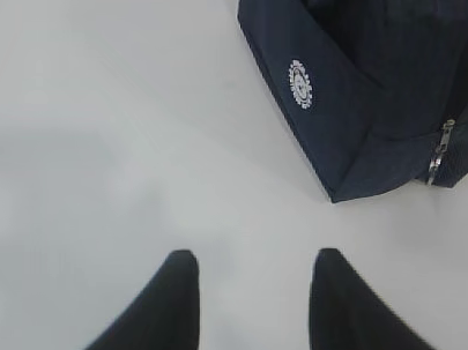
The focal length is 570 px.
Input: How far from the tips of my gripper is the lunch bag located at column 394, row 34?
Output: 17.8 cm
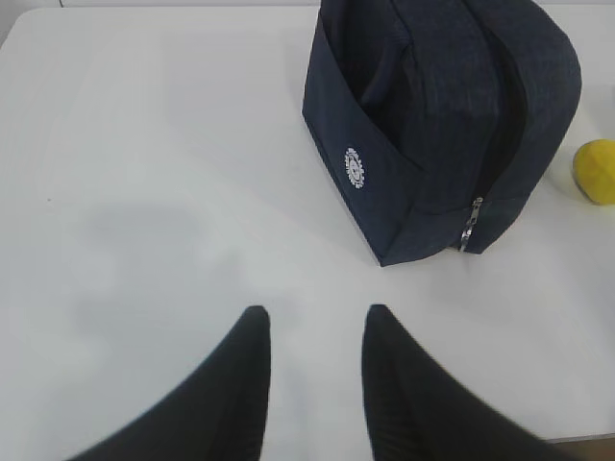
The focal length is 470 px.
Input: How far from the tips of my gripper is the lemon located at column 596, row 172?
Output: 38.4 cm
